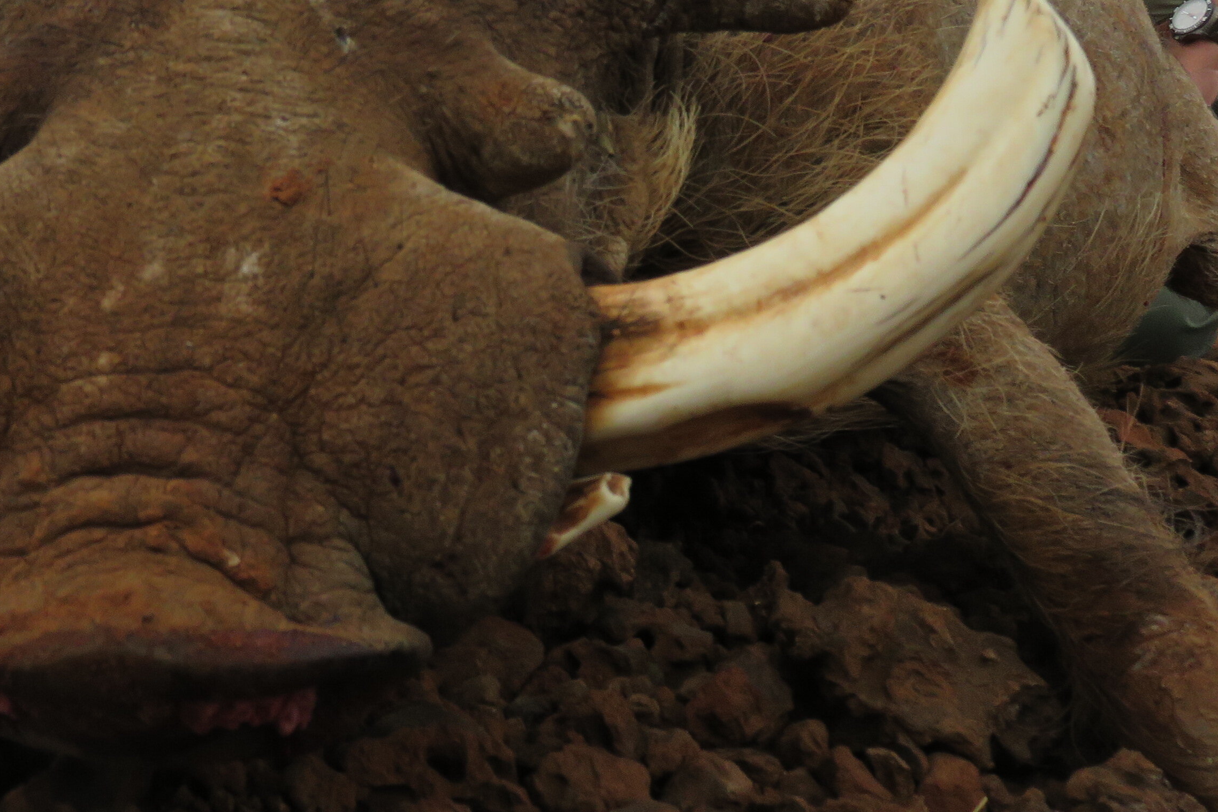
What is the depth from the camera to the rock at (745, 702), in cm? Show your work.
Opposite edges: (691, 731), (782, 677)
Real size parallel to the image plane ~ 3.9 cm
Size in pixels = sqrt((782 - 691)**2 + (731 - 677)**2) = 106 px
Focal length ~ 1890 px
Depth = focal length * real size / size in pixels = 1890 * 3.9 / 106 = 69.5 cm
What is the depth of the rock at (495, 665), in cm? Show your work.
Opposite edges: (443, 695), (528, 629)
Real size parallel to the image plane ~ 4.0 cm
Size in pixels = sqrt((528 - 443)**2 + (695 - 629)**2) = 108 px
Depth = focal length * real size / size in pixels = 1890 * 4.0 / 108 = 70.0 cm
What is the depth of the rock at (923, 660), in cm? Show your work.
Opposite edges: (813, 613), (1056, 734)
Real size parallel to the image plane ~ 10.5 cm
Size in pixels = sqrt((1056 - 813)**2 + (734 - 613)**2) = 271 px
Depth = focal length * real size / size in pixels = 1890 * 10.5 / 271 = 73.2 cm
